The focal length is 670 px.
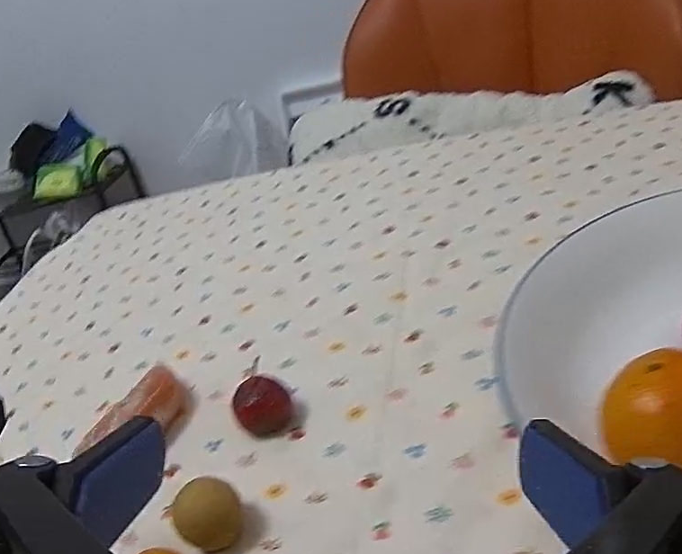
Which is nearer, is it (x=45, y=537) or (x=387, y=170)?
(x=45, y=537)

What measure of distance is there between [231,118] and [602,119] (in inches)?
49.21

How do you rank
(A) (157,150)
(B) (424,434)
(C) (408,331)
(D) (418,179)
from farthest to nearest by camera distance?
(A) (157,150) > (D) (418,179) > (C) (408,331) > (B) (424,434)

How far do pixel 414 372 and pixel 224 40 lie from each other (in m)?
1.639

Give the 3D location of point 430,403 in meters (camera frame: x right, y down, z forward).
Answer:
(0.036, 0.051, 0.267)

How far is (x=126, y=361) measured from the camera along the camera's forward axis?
36.0 cm

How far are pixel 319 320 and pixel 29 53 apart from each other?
1.900m

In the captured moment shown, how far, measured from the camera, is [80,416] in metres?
0.323

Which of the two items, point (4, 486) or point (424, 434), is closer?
point (4, 486)

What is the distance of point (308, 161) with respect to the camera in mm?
847

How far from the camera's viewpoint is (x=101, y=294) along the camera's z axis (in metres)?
0.446

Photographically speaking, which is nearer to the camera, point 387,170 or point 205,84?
point 387,170

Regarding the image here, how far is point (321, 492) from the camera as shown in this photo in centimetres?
24.1

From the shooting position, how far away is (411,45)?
33.21 inches

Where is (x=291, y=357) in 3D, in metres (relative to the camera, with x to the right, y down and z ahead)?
(-0.024, 0.039, 0.324)

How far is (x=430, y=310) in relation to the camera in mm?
325

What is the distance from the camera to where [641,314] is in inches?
10.20

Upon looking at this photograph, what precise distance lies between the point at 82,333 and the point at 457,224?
24.3 centimetres

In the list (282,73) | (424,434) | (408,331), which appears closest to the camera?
(424,434)

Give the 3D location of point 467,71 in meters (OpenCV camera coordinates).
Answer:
(0.164, -0.267, 0.837)

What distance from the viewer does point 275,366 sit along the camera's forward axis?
31.9cm

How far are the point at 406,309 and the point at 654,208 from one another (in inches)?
5.08

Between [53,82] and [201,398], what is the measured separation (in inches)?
73.84
